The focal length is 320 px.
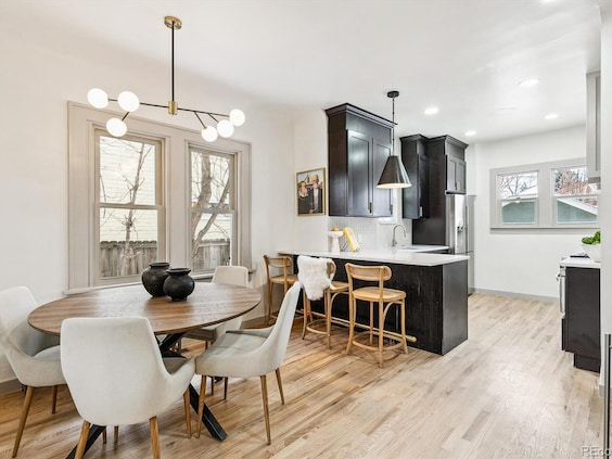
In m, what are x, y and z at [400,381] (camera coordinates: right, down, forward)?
(0.77, 1.23, 2.64)

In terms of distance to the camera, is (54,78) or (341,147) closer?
(54,78)

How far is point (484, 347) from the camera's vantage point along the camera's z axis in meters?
3.36

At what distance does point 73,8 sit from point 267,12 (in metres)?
1.34

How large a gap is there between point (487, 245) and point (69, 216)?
626 centimetres

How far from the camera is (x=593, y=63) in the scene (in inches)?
119

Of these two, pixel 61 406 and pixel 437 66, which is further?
pixel 437 66

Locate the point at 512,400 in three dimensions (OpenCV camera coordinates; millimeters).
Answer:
(1474, 1224, 2333)

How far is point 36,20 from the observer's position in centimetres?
237

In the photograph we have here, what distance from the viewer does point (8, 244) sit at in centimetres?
252

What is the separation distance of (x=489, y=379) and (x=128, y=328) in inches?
107

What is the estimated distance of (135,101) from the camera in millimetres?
2090

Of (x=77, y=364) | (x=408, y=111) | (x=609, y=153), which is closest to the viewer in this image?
(x=77, y=364)

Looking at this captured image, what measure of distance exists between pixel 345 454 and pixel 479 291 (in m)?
5.23

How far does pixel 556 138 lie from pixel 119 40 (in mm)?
6156

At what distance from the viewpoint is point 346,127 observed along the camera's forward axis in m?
4.09

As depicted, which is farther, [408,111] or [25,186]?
[408,111]

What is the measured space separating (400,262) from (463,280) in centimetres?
81

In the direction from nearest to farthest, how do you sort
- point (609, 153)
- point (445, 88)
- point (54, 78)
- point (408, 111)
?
point (609, 153)
point (54, 78)
point (445, 88)
point (408, 111)

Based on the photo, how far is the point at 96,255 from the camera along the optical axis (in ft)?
9.77

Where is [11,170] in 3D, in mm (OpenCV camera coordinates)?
(-2310, -459, 2529)

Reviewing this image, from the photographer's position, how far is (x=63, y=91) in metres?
2.77

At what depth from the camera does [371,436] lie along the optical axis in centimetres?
195
